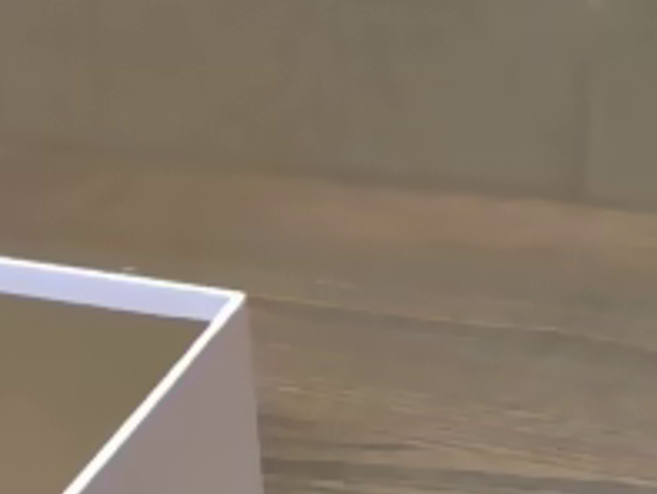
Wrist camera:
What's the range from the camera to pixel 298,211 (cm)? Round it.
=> Looks like 64 cm.
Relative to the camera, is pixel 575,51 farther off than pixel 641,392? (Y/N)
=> Y
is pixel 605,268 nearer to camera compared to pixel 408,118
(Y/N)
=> Y
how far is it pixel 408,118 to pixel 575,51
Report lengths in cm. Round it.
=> That's roughly 11 cm.
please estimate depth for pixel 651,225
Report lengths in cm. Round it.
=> It's roughly 60 cm from the lens.
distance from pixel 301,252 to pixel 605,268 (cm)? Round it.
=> Around 16 cm.
